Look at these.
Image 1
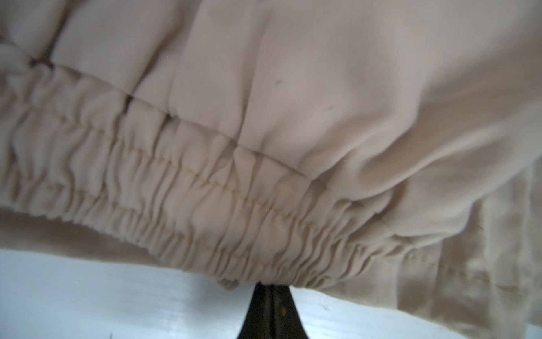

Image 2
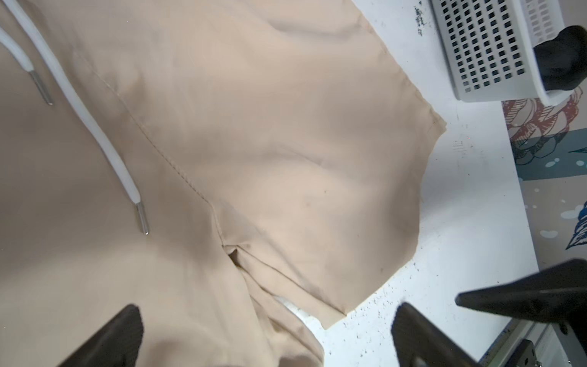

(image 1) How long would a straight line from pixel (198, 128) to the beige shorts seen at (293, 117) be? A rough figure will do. Approximately 36 mm.
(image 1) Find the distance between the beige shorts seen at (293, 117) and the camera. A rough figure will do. Approximately 73 mm.
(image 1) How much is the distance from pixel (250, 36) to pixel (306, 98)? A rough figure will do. Approximately 29 mm.
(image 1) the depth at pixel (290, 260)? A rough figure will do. Approximately 79 mm.
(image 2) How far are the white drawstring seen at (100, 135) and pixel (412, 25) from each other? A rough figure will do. Approximately 446 mm.
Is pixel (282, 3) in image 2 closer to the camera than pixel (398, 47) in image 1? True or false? False.
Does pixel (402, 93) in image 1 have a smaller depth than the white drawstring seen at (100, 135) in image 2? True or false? True.
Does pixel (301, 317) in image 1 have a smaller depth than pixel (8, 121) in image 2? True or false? True.
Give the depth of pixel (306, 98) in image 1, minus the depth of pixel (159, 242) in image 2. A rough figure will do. -94 mm.
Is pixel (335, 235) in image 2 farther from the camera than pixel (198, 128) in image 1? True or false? True.
